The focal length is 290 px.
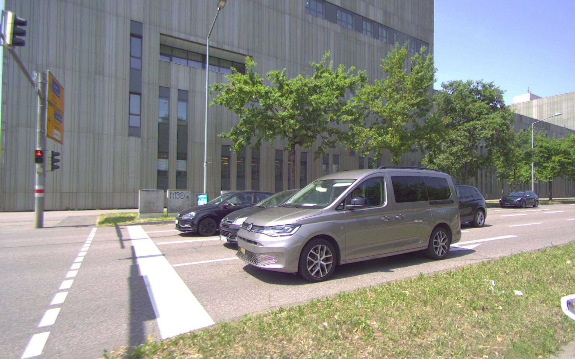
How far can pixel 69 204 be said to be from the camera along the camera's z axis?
1857cm

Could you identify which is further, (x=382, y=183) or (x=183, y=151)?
(x=183, y=151)

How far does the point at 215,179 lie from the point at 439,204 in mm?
19495

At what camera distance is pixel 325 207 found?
4.79m

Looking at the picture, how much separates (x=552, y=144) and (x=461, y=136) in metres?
20.4

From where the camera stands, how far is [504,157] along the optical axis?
90.5ft

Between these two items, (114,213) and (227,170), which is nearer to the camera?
(114,213)

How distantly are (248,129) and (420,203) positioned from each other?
13.8 m

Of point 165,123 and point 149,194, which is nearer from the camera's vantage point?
point 149,194

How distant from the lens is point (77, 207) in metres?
18.7

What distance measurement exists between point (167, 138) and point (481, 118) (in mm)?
26359

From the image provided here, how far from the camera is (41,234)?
383 inches

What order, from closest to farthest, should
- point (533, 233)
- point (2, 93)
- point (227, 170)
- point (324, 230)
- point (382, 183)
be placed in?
point (324, 230) < point (382, 183) < point (533, 233) < point (2, 93) < point (227, 170)

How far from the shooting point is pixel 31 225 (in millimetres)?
12203

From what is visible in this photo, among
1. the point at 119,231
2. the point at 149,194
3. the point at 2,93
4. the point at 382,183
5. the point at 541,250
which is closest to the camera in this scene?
the point at 382,183

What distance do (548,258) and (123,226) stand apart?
1307 cm

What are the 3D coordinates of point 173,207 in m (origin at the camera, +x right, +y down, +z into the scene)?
(-5.99, 1.29, 15.22)

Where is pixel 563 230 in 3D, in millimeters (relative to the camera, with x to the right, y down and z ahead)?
(9007, 1545, 9709)

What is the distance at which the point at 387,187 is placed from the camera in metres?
5.38

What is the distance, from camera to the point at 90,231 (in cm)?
1035

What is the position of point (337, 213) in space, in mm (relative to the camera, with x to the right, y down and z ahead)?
(757, 485, 4702)

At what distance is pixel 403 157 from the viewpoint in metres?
34.9

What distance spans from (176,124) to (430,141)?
908 inches
